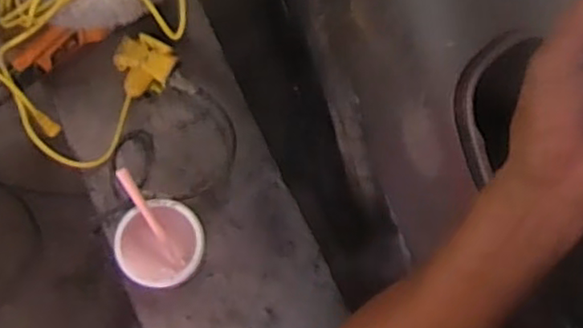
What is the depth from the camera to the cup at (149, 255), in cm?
80.1
